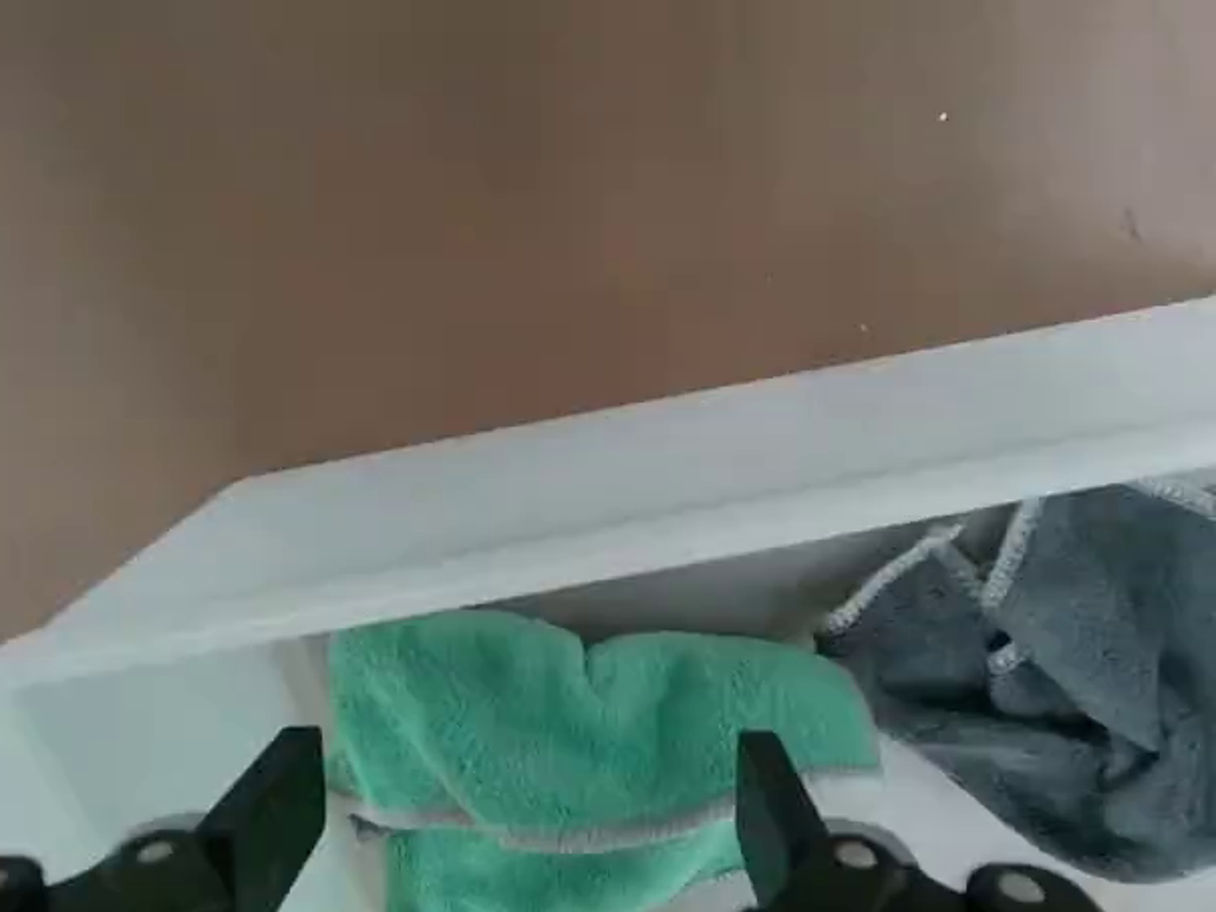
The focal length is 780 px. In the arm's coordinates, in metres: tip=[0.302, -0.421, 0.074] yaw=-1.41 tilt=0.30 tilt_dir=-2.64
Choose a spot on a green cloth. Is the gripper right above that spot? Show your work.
Green cloth: at (546, 774)
Going straight down, the gripper lands at: (526, 617)
Error right in the picture ~ 0.002 m
Error up in the picture ~ -0.029 m
Picture right, in the arm's axes = (cos(yaw), sin(yaw)) = (cos(-1.41), sin(-1.41)) = (0.160, -0.987)
Picture up, in the arm's axes = (-sin(yaw), cos(yaw)) = (0.987, 0.160)
Move = error right * picture right + error up * picture up = 0.002 * (0.160, -0.987) + (-0.029) * (0.987, 0.160) = (-0.028, -0.007) m
Goal = tip + move = (0.302, -0.421) + (-0.028, -0.007) = (0.274, -0.428) m
Distance to move = sqrt((-0.028)**2 + (-0.007)**2) = 0.029 m
Lined up (within 0.02 m)? 0.029 >= 0.02, so no
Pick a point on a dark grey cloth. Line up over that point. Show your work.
Dark grey cloth: at (1047, 673)
Going straight down, the gripper lands at: (526, 617)
Error right in the picture ~ 0.149 m
Error up in the picture ~ -0.029 m
Picture right, in the arm's axes = (cos(yaw), sin(yaw)) = (cos(-1.41), sin(-1.41)) = (0.160, -0.987)
Picture up, in the arm's axes = (-sin(yaw), cos(yaw)) = (0.987, 0.160)
Move = error right * picture right + error up * picture up = 0.149 * (0.160, -0.987) + (-0.029) * (0.987, 0.160) = (-0.005, -0.152) m
Goal = tip + move = (0.302, -0.421) + (-0.005, -0.152) = (0.297, -0.573) m
Distance to move = sqrt((-0.005)**2 + (-0.152)**2) = 0.152 m
Lined up already (within 0.02 m)? 0.152 >= 0.02, so no
